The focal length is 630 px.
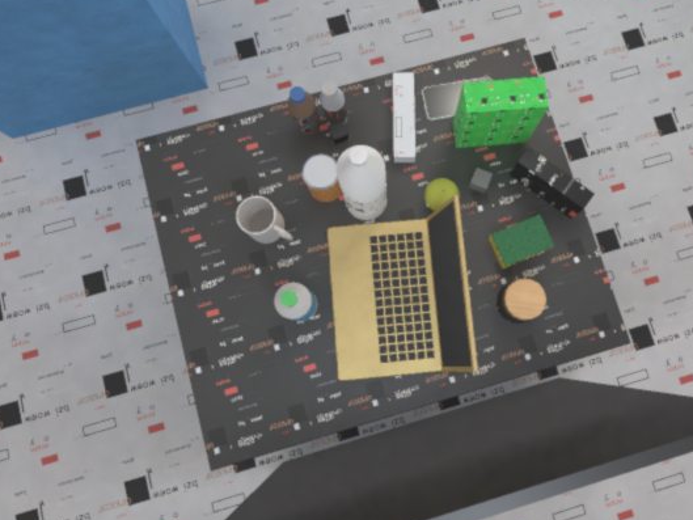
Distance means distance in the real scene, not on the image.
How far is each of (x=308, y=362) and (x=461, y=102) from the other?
0.606 m

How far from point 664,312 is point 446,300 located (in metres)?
1.156

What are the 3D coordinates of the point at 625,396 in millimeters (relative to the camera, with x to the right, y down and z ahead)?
(588, 288, 1295)

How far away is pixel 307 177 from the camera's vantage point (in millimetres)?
1261

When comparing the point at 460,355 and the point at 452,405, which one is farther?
the point at 452,405

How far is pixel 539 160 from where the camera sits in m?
1.244

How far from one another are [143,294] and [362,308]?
1.074 meters

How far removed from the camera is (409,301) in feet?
4.289

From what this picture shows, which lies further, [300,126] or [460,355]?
[300,126]

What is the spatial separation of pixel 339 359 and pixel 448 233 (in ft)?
1.132

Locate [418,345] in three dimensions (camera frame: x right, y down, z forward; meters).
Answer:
(0.148, 0.174, 1.293)

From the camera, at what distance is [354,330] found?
130.8 cm

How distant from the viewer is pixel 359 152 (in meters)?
1.052

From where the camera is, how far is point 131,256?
216.1 cm

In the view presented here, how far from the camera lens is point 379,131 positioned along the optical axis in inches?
54.28

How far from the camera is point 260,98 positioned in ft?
7.249

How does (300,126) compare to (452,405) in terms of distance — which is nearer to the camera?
(300,126)
